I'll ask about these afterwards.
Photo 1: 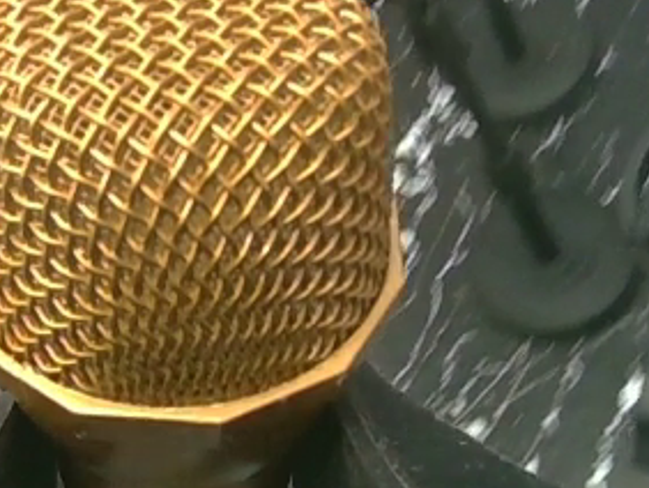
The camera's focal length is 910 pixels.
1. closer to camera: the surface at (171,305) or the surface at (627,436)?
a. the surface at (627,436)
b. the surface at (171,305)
b. the surface at (171,305)
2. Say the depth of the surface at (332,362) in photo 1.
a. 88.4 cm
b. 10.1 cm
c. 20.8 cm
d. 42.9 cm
b. 10.1 cm
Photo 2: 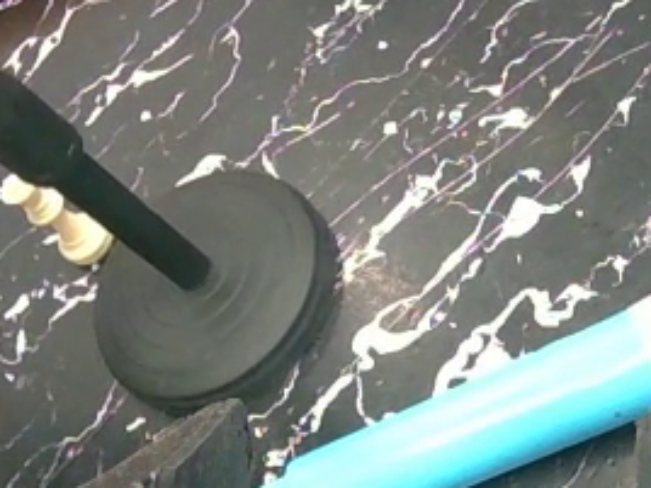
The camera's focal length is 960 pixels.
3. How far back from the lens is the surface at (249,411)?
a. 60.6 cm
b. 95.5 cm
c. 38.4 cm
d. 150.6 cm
c. 38.4 cm
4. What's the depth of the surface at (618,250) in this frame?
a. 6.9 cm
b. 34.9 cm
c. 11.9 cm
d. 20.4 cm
b. 34.9 cm
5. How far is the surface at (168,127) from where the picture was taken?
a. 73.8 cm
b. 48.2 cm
b. 48.2 cm
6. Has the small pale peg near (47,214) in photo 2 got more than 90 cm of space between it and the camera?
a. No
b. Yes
a. No
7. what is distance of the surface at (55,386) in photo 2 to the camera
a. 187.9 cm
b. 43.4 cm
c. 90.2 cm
b. 43.4 cm
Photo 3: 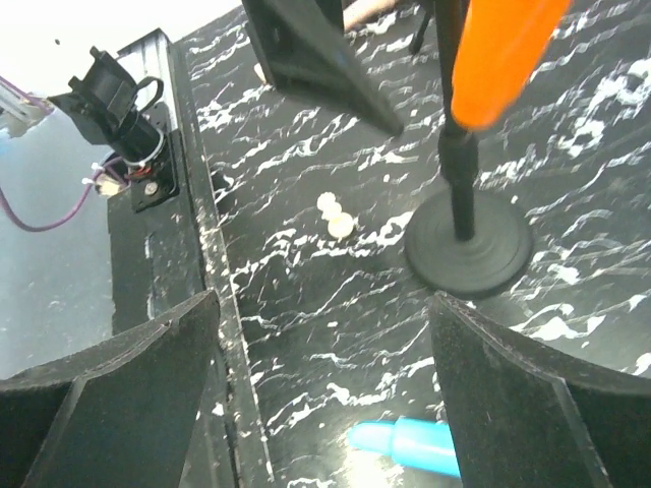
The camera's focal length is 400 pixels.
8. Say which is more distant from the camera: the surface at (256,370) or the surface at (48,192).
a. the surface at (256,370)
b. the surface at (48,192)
b. the surface at (48,192)
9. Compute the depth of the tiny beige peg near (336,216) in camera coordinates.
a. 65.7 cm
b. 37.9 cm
b. 37.9 cm
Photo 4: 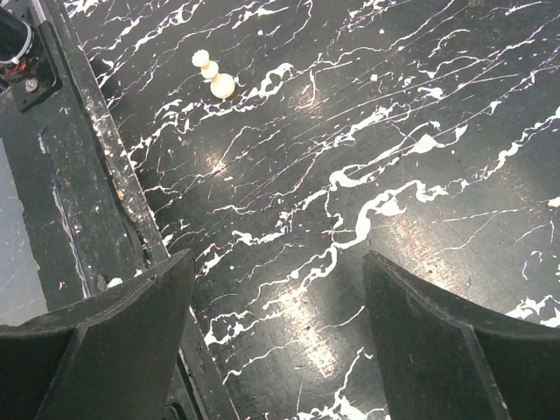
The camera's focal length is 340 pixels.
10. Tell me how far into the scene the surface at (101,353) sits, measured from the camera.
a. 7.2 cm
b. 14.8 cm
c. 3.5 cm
a. 7.2 cm
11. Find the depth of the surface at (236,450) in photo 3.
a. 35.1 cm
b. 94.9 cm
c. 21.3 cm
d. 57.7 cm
a. 35.1 cm
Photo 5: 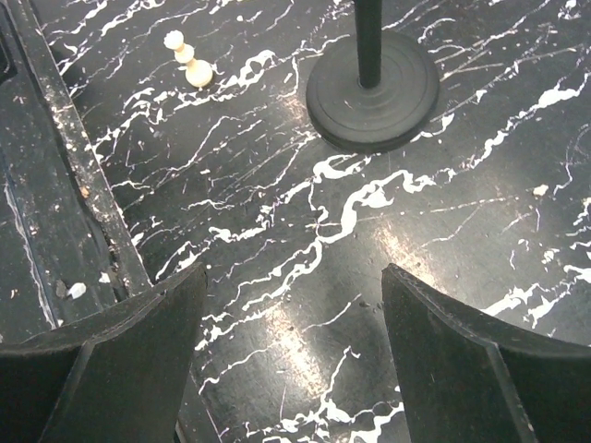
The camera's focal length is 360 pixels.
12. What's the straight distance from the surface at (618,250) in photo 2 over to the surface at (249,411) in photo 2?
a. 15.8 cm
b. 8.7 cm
a. 15.8 cm
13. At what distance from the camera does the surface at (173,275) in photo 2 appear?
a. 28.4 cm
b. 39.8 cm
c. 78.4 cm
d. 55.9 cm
b. 39.8 cm
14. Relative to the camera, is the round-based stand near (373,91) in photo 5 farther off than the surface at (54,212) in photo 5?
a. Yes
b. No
b. No
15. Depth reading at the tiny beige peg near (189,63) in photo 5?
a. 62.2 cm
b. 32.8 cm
b. 32.8 cm
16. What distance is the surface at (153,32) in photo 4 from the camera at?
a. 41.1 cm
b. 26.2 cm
a. 41.1 cm
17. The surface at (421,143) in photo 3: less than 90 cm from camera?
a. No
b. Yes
b. Yes
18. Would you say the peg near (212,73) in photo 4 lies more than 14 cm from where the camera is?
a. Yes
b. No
a. Yes
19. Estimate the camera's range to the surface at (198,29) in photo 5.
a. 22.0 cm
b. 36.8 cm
b. 36.8 cm
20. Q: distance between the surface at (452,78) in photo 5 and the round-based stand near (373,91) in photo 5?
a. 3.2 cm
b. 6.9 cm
b. 6.9 cm
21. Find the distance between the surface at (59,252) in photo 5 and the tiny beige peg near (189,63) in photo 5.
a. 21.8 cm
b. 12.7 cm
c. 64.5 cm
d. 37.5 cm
a. 21.8 cm
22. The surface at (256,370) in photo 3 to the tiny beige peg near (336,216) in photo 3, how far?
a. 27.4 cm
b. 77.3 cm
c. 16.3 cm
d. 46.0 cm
c. 16.3 cm
